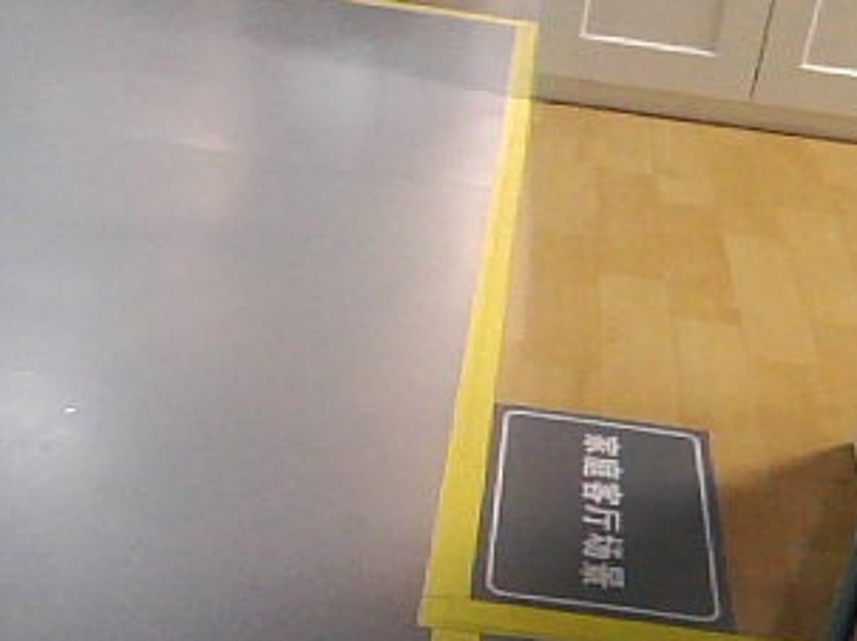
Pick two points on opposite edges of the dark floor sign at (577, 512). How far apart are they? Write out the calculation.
True span ≈ 29.6 cm
Edges: (489, 501), (720, 530)
Span in pixels = sqrt((720 - 489)^2 + (530 - 501)^2) = 233 px
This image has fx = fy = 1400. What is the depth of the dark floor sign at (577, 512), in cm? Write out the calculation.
Depth = focal length * true span / span in pixels = 1400 * 29.6 / 233 = 177.9 cm
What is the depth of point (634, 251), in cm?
250.9
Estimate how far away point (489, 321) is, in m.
2.19
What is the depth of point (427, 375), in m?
2.04
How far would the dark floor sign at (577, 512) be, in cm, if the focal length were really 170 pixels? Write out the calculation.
Depth = focal length * true span / span in pixels = 170 * 29.6 / 233 = 21.6 cm
